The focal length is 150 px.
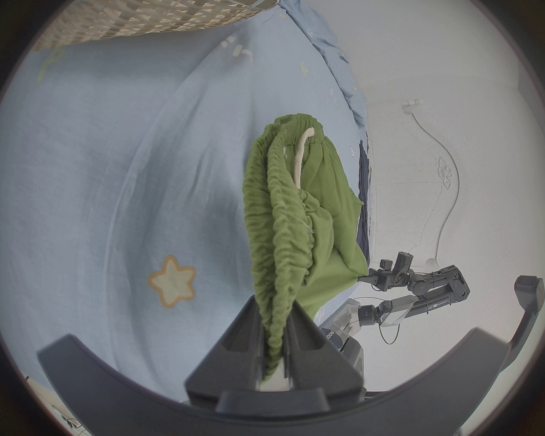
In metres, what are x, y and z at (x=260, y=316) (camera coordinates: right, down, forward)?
(-0.006, 0.048, 0.064)

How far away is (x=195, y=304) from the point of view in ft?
0.321

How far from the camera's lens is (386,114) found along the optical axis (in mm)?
887

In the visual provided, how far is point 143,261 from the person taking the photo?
0.241 ft

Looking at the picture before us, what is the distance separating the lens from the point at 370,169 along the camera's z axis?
0.890m

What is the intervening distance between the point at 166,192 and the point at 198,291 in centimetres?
7.8

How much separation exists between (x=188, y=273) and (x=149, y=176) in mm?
73

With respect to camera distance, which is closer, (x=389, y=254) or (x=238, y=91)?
(x=238, y=91)

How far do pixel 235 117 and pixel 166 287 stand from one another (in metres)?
0.158

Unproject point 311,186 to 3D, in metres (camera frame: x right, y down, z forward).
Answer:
(0.039, -0.032, 0.145)

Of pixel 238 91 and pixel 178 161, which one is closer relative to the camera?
pixel 178 161

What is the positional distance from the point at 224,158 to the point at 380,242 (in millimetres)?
1043

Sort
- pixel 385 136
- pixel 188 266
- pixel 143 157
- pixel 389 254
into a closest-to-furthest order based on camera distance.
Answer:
pixel 143 157
pixel 188 266
pixel 389 254
pixel 385 136

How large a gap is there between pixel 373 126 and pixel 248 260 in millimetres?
1453

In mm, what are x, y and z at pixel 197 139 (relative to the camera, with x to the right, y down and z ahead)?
(-59, -62, 100)

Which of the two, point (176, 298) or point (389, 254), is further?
point (389, 254)

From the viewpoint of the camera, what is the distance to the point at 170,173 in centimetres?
8.7

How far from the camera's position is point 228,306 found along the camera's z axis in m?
0.120

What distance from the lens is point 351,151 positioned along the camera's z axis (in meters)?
0.502

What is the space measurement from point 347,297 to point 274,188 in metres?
0.613

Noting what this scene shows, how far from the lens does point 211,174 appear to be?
0.111 m

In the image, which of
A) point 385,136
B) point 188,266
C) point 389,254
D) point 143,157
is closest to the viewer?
point 143,157

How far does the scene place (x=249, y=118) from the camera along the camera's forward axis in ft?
0.449
